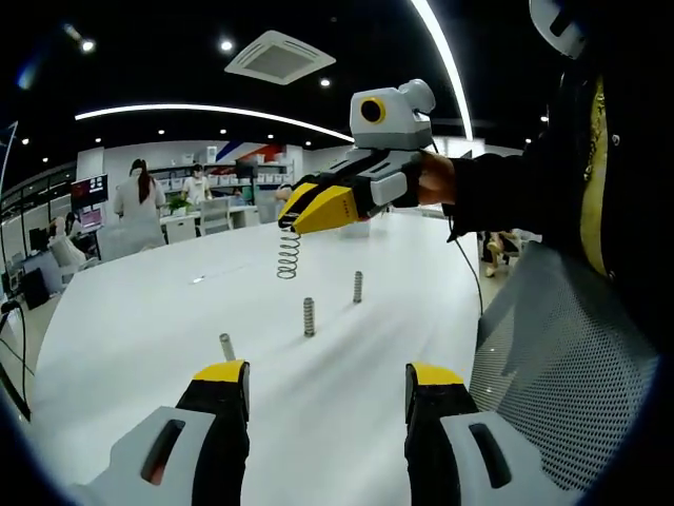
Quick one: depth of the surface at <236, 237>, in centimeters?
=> around 98.1 centimeters
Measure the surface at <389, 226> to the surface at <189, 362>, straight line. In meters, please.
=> around 1.258 meters
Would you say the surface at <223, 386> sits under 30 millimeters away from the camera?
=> nope
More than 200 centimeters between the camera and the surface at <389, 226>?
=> nope
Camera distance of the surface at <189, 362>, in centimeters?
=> around 22.7 centimeters
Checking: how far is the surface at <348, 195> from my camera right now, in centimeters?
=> around 15.4 centimeters
